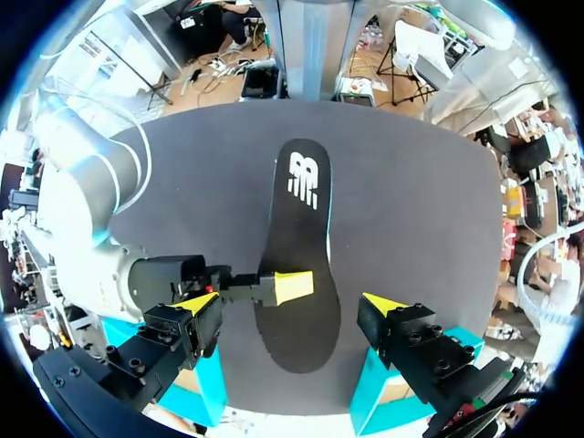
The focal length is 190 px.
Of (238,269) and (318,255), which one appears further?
(238,269)

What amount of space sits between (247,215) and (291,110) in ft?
0.956

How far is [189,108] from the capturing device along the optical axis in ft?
4.156

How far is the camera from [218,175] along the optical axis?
1.450 feet

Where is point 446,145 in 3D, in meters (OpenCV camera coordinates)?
(0.484, -0.242, 0.416)

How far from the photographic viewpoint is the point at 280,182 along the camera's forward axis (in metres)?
0.187

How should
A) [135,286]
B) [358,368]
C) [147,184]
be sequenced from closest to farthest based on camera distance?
1. [135,286]
2. [358,368]
3. [147,184]

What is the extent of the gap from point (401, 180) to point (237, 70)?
1631mm

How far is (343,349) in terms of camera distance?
412 millimetres

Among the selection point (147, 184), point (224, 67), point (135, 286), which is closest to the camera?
point (135, 286)

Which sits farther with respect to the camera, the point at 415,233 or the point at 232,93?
the point at 232,93

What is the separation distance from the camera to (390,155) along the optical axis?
424 millimetres

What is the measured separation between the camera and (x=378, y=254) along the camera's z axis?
0.418m

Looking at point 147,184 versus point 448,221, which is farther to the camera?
point 147,184

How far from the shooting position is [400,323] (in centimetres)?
5.8

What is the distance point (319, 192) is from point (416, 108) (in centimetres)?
169.5

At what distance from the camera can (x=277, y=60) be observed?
0.634 meters

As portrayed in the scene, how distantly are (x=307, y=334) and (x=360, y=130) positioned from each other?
0.461 metres

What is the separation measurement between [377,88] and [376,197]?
137.5cm

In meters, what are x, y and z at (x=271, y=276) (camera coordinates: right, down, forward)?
(-0.017, 0.046, 0.163)

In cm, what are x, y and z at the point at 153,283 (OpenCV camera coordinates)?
(-13.0, 5.7, 14.4)

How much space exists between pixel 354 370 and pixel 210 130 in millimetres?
781

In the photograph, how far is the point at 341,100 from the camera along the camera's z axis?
842mm
